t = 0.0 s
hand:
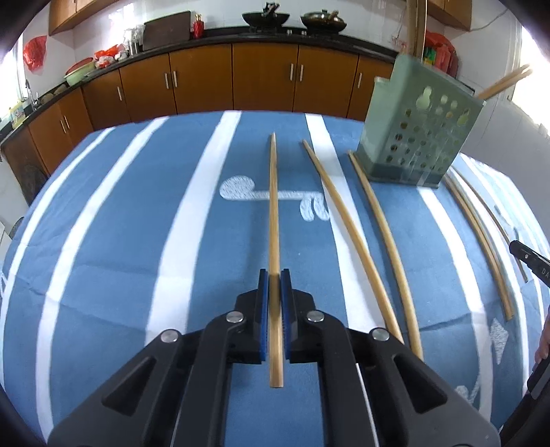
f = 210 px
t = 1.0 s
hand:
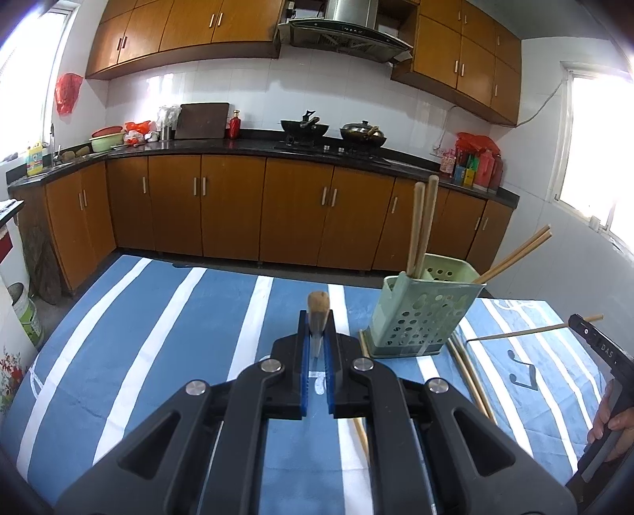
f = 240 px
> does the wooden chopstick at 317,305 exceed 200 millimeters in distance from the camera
no
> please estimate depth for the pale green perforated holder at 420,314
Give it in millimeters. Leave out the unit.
285
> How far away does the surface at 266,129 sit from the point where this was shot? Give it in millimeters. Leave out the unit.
1647
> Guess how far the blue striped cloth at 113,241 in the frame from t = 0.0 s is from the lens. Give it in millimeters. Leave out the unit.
148
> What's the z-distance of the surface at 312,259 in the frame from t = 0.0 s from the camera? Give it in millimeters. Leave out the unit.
152
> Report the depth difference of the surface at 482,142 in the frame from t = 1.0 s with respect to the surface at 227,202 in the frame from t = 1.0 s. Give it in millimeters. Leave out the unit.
228
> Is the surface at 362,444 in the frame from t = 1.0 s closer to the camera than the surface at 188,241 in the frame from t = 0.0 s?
no
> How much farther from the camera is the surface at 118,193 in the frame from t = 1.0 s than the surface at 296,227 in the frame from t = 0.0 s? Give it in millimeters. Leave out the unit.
1030
